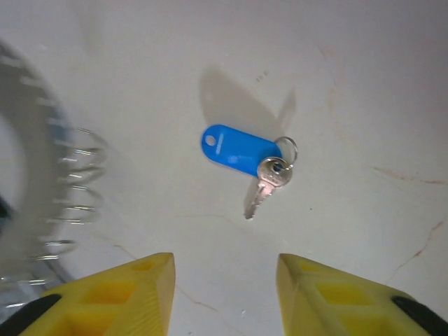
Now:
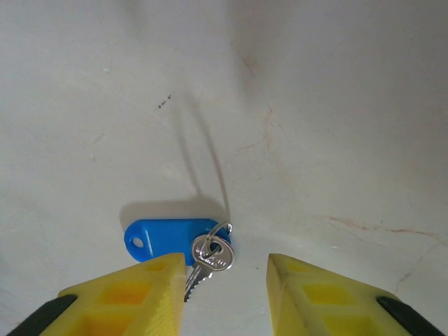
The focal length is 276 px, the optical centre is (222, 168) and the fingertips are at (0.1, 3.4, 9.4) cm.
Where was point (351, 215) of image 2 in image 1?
[391, 166]
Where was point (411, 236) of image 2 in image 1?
[443, 188]
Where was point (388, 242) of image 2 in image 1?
[422, 192]
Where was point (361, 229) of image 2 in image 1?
[399, 179]
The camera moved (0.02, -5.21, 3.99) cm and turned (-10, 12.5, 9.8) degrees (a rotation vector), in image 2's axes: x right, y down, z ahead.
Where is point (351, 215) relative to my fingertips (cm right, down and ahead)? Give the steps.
Same point in image 1: (391, 166)
Lens distortion: small
With the camera's turn undone = (391, 166) rotated by (10, -12.5, -9.8) degrees = (314, 98)
Shift in y = 98 - 215 = -117 px
Pixels from centre = 98 - 168 = -70 px
Depth = (focal length * move down - pixels from centre * move ahead) / shift = (276 * (-5.21) - (-70) * 3.99) / (-117) = (-1437.96 - (-279.3)) / (-117) = -1158.66 / (-117) = 9.9 cm
Right of the camera = (x - centre x) * depth / focal length = (351 - 222) * 9.9 / 276 = 4.6 cm
Down from the camera = (y - centre y) * depth / focal length = (215 - 168) * 9.9 / 276 = 1.7 cm
From the fingertips = (right, down, depth) - fingertips = (4.6, 1.7, 9.9) - (0.1, 3.4, 9.4) = (4.5, -1.7, 0.5) cm
Between the fingers? maybe
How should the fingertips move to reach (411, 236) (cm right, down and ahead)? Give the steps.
Same point in image 1: (443, 188)
Lens distortion: small
With the camera's turn undone = (443, 188) rotated by (10, -12.5, -9.8) degrees = (356, 112)
Shift in y = 112 - 236 = -124 px
Pixels from centre = 112 - 168 = -56 px
Depth = (focal length * move down - pixels from centre * move ahead) / shift = (276 * (-5.21) - (-56) * 3.99) / (-124) = (-1437.96 - (-223.44)) / (-124) = -1214.52 / (-124) = 9.8 cm
Right of the camera = (x - centre x) * depth / focal length = (411 - 222) * 9.8 / 276 = 6.7 cm
Down from the camera = (y - centre y) * depth / focal length = (236 - 168) * 9.8 / 276 = 2.4 cm
From the fingertips = (right, down, depth) - fingertips = (6.7, 2.4, 9.8) - (0.1, 3.4, 9.4) = (6.6, -1.0, 0.4) cm
Between the fingers? no
